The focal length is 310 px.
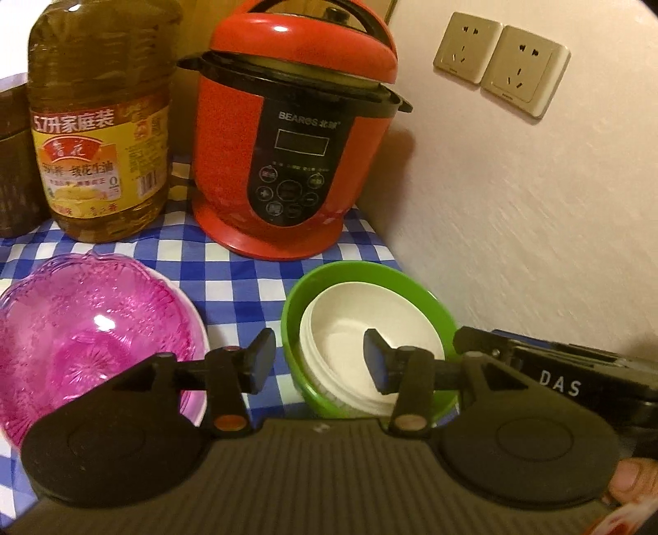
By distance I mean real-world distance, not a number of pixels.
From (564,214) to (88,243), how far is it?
19.22 inches

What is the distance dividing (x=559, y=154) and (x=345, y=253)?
0.910 ft

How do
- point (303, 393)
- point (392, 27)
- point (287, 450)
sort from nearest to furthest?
point (287, 450)
point (303, 393)
point (392, 27)

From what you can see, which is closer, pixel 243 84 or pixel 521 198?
pixel 243 84

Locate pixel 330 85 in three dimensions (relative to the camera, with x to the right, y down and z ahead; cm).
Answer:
(0.9, -14.4, 22.4)

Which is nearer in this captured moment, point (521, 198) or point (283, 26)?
point (283, 26)

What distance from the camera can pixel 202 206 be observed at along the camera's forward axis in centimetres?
35.3

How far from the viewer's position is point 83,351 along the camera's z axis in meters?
0.190

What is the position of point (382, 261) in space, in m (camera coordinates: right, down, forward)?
(0.083, 0.002, 0.401)

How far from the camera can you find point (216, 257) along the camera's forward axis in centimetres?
32.7

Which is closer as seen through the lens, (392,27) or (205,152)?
(205,152)

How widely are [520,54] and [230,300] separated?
389mm

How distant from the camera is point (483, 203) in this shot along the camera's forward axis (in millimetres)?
288

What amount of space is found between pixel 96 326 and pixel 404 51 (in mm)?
506

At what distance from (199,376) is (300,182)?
0.693 feet

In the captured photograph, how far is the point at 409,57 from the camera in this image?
1.169 ft

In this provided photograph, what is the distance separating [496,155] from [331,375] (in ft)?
0.865

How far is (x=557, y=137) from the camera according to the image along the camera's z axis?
7.82 inches

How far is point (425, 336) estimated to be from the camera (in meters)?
0.242

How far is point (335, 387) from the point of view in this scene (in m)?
0.180

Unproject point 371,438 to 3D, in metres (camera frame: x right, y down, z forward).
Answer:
(0.011, 0.037, 0.055)

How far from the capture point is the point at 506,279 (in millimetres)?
266

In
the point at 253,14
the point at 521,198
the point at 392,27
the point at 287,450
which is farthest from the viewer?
the point at 392,27
